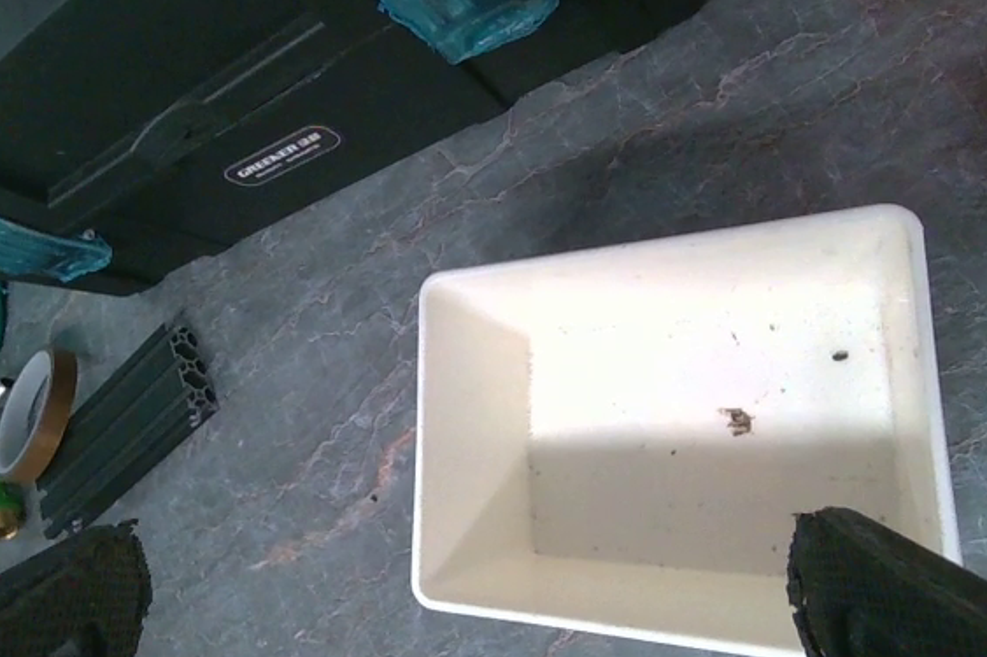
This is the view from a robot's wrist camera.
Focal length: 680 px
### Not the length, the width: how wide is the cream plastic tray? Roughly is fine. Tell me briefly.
14 cm wide.

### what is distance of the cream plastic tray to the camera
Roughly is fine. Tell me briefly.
Its depth is about 24 cm.

